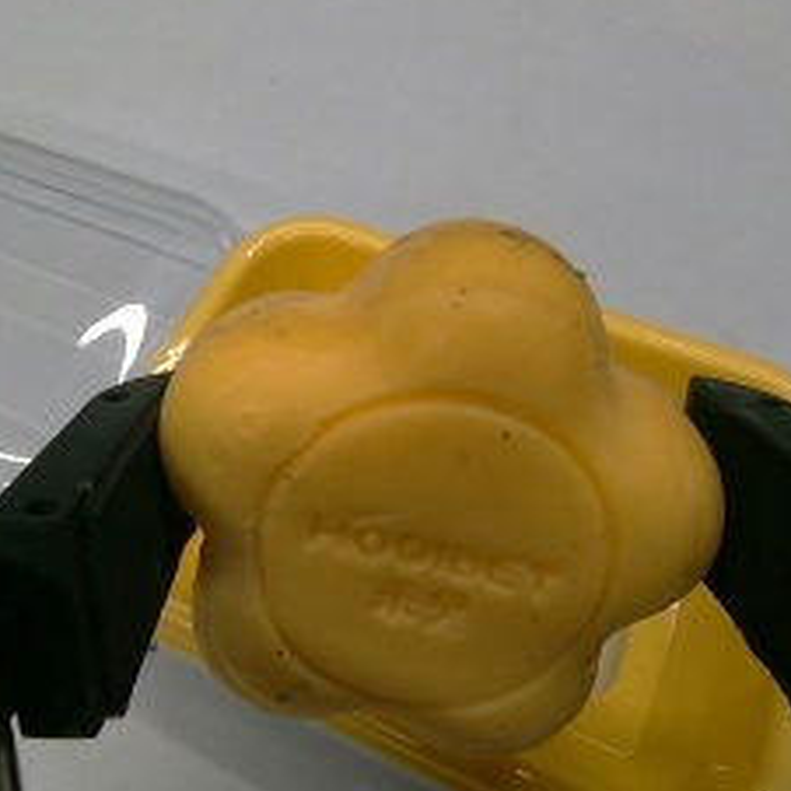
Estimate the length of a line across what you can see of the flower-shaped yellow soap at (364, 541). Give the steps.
Real size ≈ 5.1 cm
Edge pixels: (208, 657), (611, 360)
Size in the image = √((611 - 208)² + (657 - 360)²) = 501 px
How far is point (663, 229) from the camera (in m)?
0.209
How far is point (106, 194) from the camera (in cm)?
22.2
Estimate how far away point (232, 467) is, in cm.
7.2
